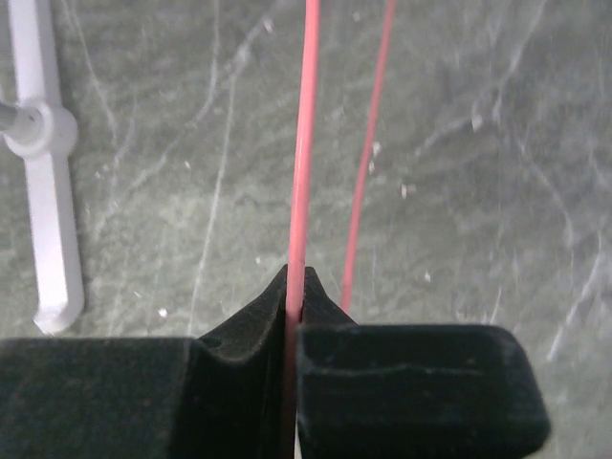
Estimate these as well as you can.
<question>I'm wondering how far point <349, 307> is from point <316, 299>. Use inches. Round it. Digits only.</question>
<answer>8</answer>
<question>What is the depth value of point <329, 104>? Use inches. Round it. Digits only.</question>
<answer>12</answer>
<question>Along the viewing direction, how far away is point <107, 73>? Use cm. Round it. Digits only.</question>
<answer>36</answer>
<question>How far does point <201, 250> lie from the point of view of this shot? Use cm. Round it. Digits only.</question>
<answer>32</answer>
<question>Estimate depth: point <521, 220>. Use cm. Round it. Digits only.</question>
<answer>27</answer>
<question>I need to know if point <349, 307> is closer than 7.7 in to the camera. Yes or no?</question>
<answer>no</answer>
